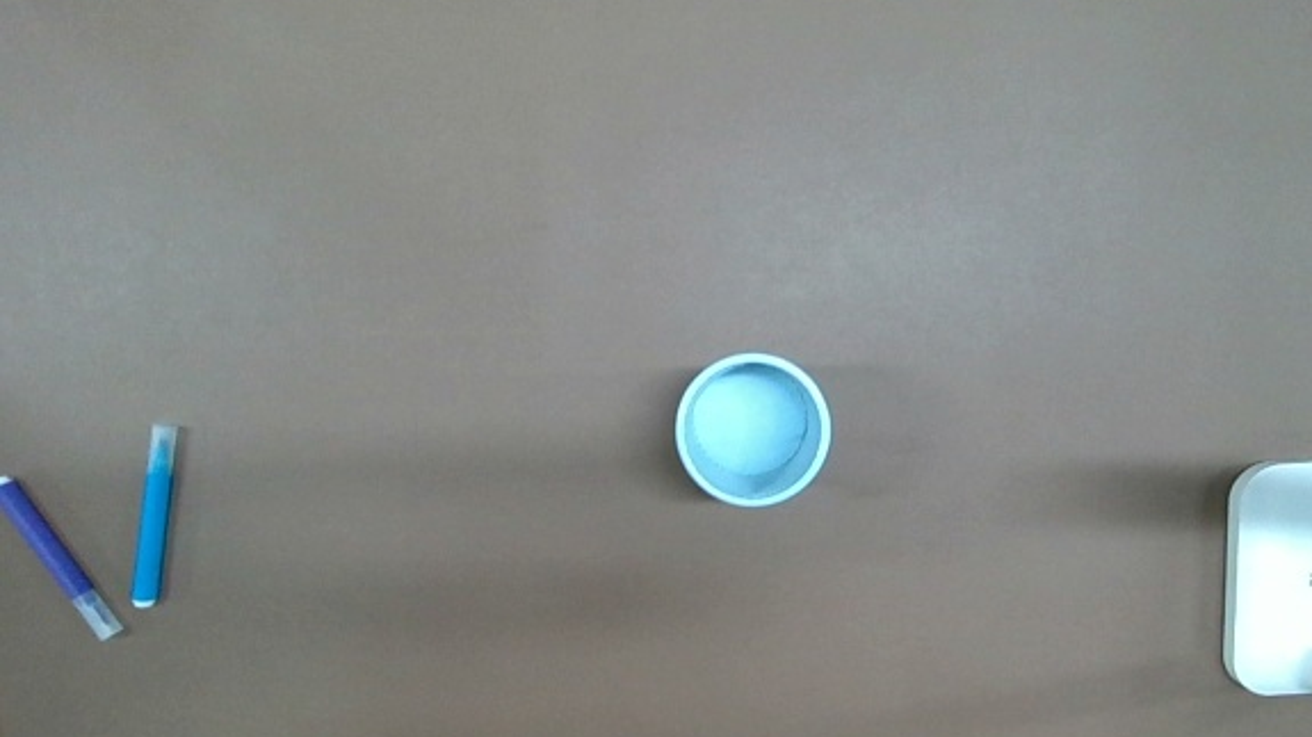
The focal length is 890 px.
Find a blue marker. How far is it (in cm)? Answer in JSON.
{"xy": [165, 436], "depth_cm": 60.7}
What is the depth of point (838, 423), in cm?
61.1
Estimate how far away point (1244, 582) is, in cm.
61.6
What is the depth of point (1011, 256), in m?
0.594
